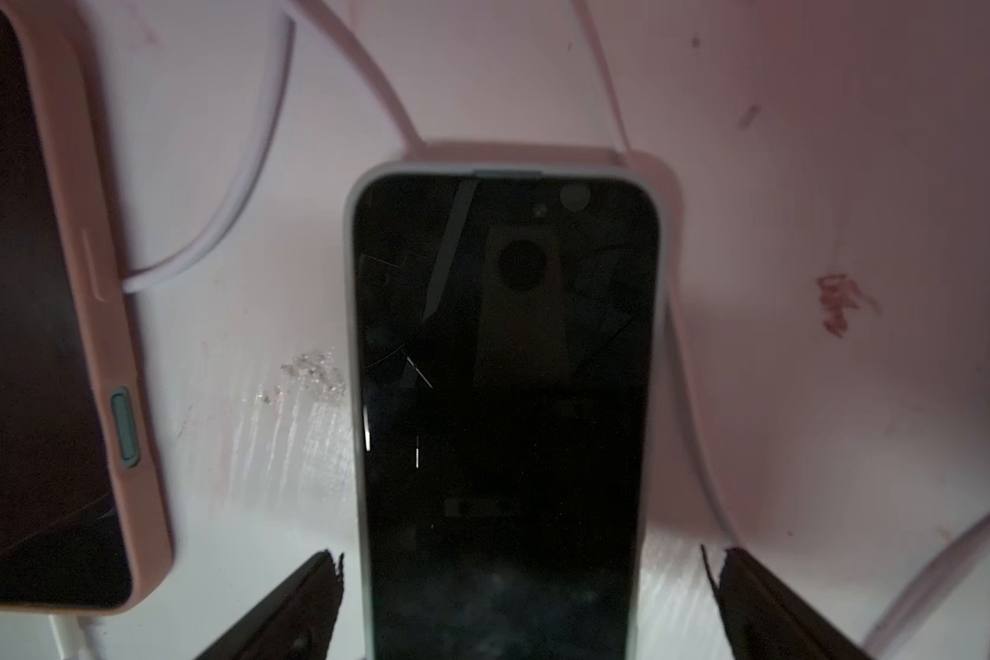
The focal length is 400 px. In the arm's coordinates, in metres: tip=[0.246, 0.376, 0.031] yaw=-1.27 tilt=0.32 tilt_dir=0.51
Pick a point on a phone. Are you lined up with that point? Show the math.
Phone: at (504, 272)
Spot straight below the gripper: (526, 549)
Gap right in the picture ≈ -0.006 m
Gap up in the picture ≈ 0.067 m
Picture right, in the arm's axes = (cos(yaw), sin(yaw)) = (cos(-1.27), sin(-1.27)) = (0.296, -0.955)
Picture up, in the arm's axes = (-sin(yaw), cos(yaw)) = (0.955, 0.296)
Move = gap right · picture right + gap up · picture up = -0.006 · (0.296, -0.955) + 0.067 · (0.955, 0.296) = (0.062, 0.026) m
Goal = tip + move = (0.246, 0.376) + (0.062, 0.026) = (0.308, 0.402) m
Length of the move = √(0.062² + 0.026²) = 0.067 m
Lined up (within 0.02 m)? 0.067 ≥ 0.02, so no
